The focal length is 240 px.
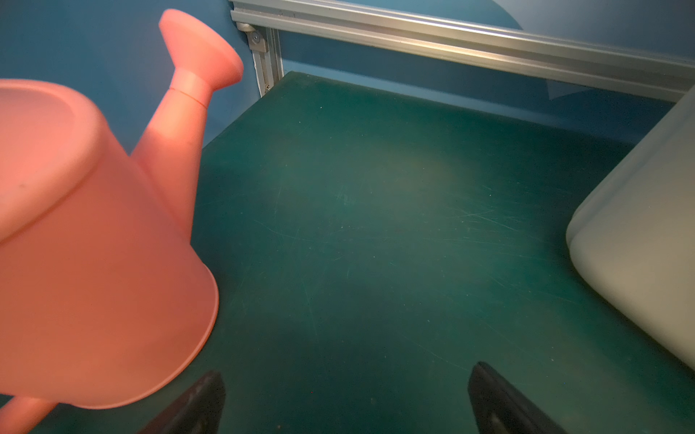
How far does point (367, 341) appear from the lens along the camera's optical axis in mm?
161

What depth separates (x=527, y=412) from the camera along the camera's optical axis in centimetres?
6.7

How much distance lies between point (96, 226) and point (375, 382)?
14.7 cm

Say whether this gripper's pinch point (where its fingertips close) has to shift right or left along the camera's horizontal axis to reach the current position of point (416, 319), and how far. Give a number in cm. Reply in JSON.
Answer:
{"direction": "right", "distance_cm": 5.2}

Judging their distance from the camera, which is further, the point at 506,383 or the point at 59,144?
the point at 506,383

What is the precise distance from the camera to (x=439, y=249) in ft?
0.682

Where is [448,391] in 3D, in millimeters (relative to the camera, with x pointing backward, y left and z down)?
(-147, -64, 86)

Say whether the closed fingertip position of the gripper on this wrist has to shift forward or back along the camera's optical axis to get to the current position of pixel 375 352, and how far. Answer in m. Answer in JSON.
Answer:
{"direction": "forward", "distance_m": 0.063}

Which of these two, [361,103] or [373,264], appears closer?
[373,264]

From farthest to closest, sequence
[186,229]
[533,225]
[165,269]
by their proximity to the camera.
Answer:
1. [533,225]
2. [186,229]
3. [165,269]

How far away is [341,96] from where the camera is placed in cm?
35.8

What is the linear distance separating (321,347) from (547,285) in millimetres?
183

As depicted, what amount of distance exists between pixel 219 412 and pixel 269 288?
9.4 cm

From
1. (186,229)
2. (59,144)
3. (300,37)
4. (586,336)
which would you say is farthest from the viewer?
(300,37)

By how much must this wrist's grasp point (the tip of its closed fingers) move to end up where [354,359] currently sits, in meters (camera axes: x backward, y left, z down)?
(-0.060, -0.008, 0.020)

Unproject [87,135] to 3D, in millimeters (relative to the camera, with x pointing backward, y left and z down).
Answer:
(-81, 84, -32)

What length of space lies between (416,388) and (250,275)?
0.435ft

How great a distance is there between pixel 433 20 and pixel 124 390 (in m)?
0.405

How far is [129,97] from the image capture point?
224 mm

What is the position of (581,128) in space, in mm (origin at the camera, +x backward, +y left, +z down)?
(-327, -320, -139)

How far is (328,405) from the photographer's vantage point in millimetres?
139

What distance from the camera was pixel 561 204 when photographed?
9.86 inches

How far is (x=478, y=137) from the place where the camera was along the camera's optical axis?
1.032 feet

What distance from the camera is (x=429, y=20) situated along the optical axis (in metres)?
0.282

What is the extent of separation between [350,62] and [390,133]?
13.4 centimetres

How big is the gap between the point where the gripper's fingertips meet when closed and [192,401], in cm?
5.0

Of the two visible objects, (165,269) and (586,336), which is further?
(586,336)
